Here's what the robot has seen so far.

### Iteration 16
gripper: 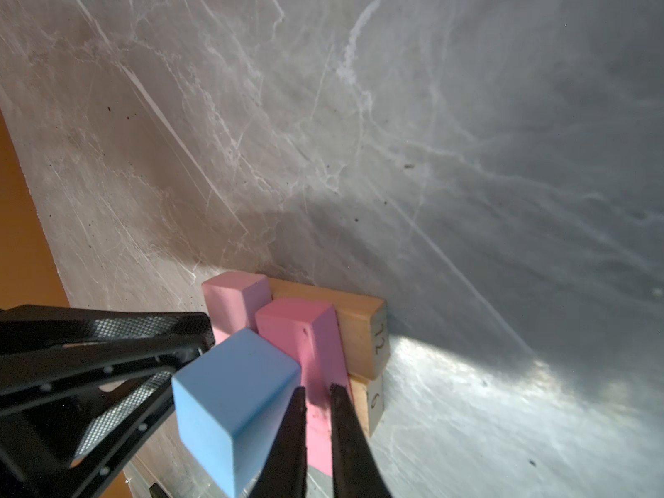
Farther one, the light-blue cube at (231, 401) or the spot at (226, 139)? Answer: The spot at (226, 139)

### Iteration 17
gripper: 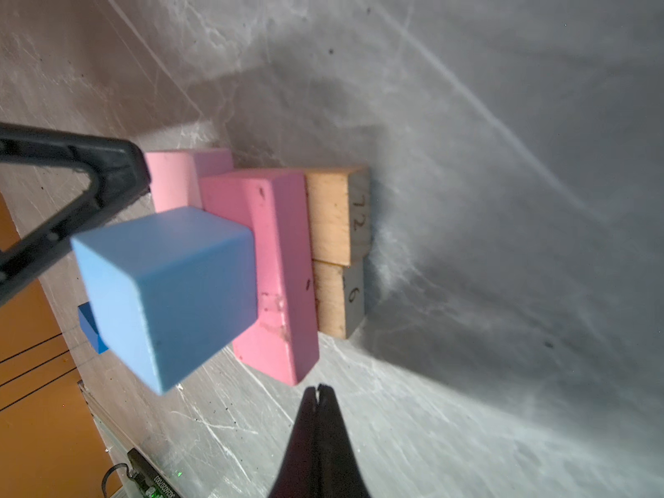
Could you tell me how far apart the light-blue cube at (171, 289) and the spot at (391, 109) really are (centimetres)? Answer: 6.7 cm
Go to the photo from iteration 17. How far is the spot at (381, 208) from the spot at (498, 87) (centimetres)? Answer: 3.8 cm
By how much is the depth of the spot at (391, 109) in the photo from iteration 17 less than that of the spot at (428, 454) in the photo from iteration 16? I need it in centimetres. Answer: 4.2 cm
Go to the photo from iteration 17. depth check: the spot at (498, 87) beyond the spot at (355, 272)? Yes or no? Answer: No
